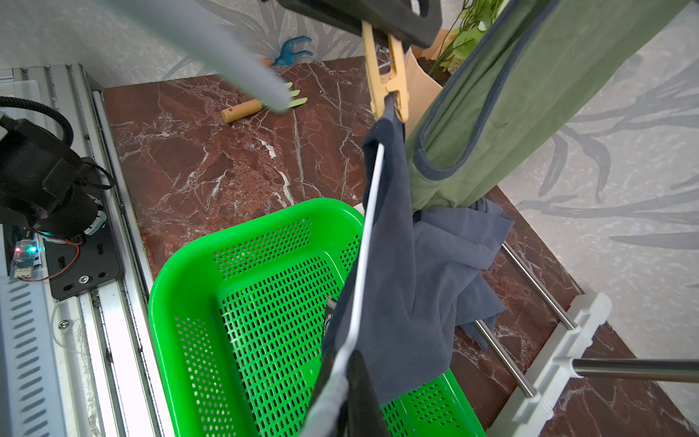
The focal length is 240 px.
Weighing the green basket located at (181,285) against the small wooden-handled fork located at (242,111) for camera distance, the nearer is the green basket.
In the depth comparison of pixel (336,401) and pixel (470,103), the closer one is pixel (336,401).
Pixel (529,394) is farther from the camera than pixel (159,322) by 121 mm.
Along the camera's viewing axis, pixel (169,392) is 220 mm out.
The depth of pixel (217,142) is 462 mm.
